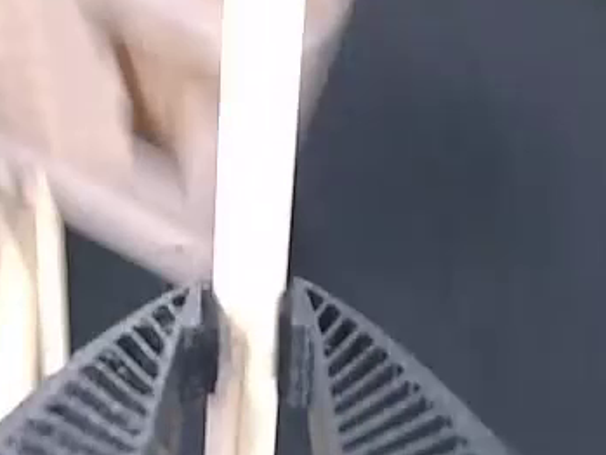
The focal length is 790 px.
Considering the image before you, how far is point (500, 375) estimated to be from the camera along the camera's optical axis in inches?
12.88

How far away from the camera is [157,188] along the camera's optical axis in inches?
12.02

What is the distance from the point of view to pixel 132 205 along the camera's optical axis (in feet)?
1.039

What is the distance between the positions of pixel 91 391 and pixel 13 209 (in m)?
0.228

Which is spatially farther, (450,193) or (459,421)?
(450,193)

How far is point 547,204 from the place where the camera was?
36.5 centimetres

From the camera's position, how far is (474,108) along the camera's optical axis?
378mm

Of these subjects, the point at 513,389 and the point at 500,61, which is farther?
the point at 500,61

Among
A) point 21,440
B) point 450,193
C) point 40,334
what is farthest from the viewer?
point 450,193

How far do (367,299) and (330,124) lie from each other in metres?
0.083

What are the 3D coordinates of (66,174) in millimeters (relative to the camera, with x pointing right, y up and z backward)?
(-95, 21, -315)

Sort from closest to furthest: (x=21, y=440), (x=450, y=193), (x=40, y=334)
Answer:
(x=21, y=440), (x=40, y=334), (x=450, y=193)

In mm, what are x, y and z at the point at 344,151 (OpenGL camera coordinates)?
(19, 34, -353)

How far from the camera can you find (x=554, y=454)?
0.319 m

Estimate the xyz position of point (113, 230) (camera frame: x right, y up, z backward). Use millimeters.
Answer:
(-76, -1, -316)

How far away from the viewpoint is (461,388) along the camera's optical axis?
0.322m

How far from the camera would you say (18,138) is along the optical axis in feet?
1.001

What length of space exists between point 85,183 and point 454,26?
20.1 cm

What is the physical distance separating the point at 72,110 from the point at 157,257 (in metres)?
0.073

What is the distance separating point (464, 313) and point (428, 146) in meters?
0.079

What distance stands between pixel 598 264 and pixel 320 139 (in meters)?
0.136

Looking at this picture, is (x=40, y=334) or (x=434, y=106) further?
(x=434, y=106)

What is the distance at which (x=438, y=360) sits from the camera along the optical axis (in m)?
0.324
